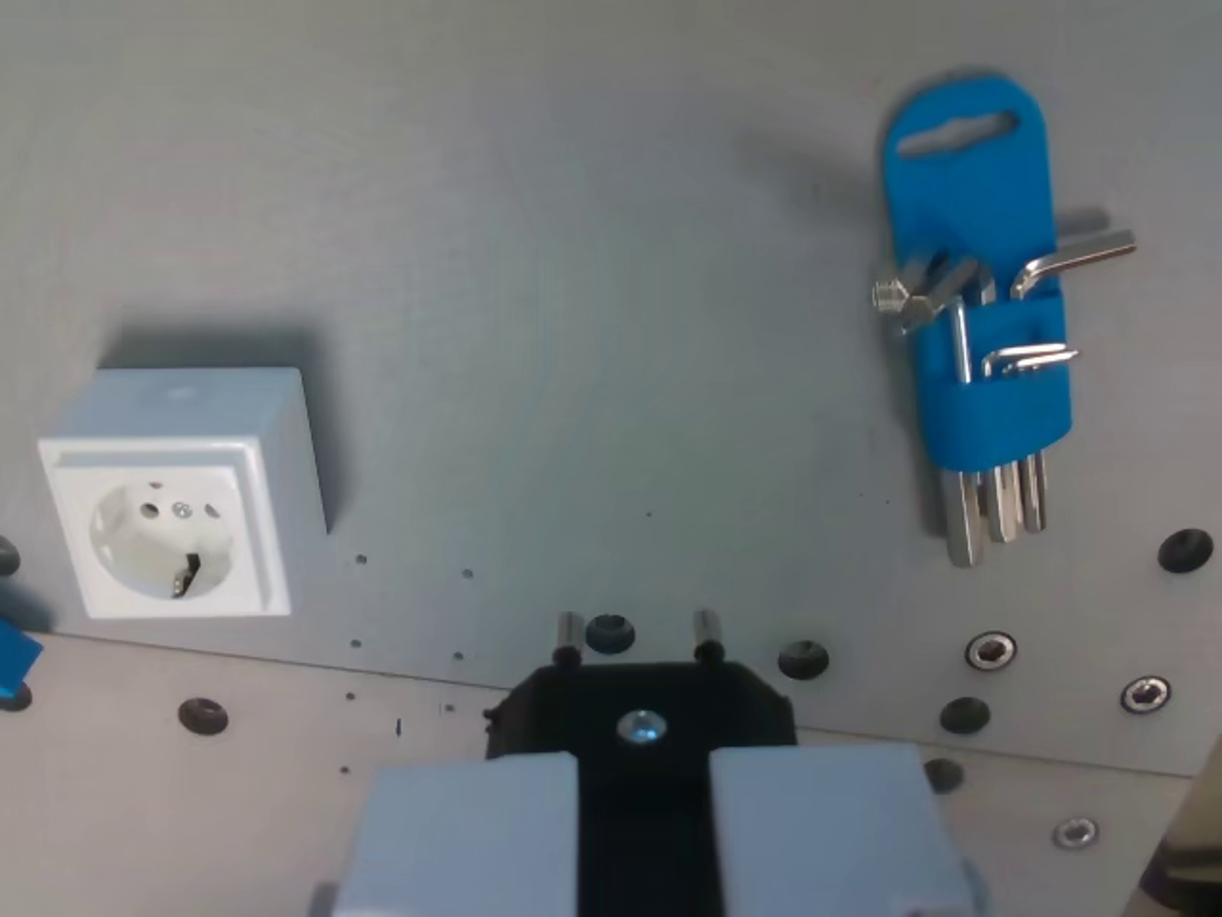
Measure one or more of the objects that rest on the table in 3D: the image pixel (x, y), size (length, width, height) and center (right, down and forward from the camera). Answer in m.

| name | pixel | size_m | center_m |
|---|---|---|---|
| blue hex key set | [976, 298] | [0.142, 0.069, 0.047] | [0.115, -0.031, 0.324] |
| white power socket | [176, 491] | [0.062, 0.060, 0.050] | [-0.122, 0.008, 0.346] |

